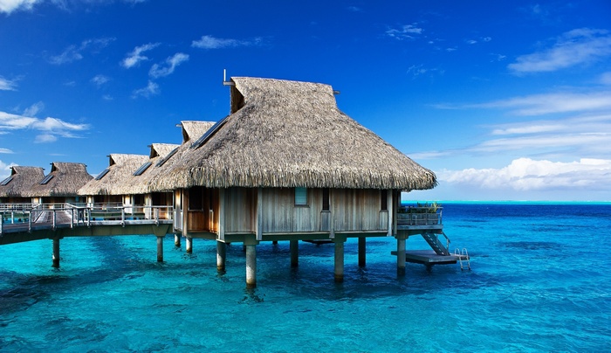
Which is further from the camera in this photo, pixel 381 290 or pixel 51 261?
pixel 51 261

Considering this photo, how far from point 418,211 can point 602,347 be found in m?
9.83

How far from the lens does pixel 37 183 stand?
49531 millimetres

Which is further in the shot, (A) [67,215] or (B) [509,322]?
(A) [67,215]

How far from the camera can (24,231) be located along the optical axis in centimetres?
1697

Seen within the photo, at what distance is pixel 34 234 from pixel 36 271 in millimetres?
7365

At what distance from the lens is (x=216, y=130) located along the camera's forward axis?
21.0m

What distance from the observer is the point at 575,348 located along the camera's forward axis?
1370cm

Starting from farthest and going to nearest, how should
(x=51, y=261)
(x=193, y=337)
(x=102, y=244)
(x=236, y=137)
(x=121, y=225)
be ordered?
(x=102, y=244), (x=51, y=261), (x=121, y=225), (x=236, y=137), (x=193, y=337)

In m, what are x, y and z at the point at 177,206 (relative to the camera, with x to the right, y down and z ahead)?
(-6.15, 1.45, 21.69)

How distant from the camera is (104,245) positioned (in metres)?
37.8

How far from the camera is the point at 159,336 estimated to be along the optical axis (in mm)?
13750

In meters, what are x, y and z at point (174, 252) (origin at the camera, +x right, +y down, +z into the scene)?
(-9.38, 5.39, 32.19)

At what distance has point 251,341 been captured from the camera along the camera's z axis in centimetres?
1347

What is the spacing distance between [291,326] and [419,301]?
5.97m

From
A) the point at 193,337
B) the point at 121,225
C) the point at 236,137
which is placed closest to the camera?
the point at 193,337

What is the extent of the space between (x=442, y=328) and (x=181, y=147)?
18907 mm

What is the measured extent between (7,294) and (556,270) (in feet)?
93.6

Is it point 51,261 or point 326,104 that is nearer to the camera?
point 326,104

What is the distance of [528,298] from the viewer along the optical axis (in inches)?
763

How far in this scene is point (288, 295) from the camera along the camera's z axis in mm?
18469

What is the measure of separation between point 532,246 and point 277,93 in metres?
30.9

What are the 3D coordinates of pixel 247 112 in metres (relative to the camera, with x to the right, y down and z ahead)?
(-2.49, -2.75, 19.33)
